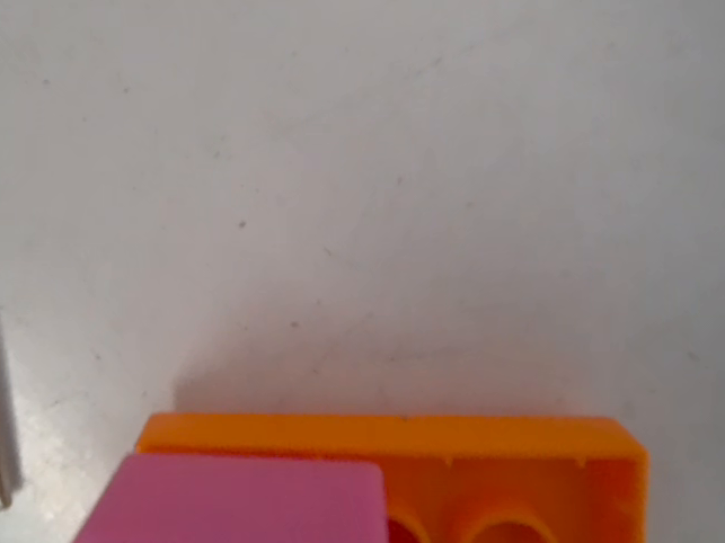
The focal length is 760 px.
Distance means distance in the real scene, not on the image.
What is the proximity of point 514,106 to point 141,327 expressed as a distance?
6.0 cm

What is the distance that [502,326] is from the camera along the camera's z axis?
113mm

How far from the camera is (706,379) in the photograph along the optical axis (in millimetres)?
118

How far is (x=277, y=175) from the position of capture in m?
0.106

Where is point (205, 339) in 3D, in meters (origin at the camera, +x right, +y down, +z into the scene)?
(-0.024, 0.009, 0.110)

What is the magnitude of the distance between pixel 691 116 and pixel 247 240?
0.205 ft

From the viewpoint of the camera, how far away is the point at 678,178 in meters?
0.111

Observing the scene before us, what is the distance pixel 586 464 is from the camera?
10.7 cm

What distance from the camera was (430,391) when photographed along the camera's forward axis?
4.50 inches

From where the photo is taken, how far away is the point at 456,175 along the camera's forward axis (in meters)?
0.108

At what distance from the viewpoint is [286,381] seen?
11.2 cm

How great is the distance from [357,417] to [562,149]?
45 mm

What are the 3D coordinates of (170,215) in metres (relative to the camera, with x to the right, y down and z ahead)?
(-0.028, -0.008, 0.106)

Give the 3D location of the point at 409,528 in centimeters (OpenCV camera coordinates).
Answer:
(0.5, 3.1, 10.5)

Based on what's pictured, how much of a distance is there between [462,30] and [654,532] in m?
0.073

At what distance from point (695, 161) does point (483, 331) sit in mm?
36

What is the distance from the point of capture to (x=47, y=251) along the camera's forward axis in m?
0.105

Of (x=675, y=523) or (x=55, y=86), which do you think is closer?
(x=55, y=86)
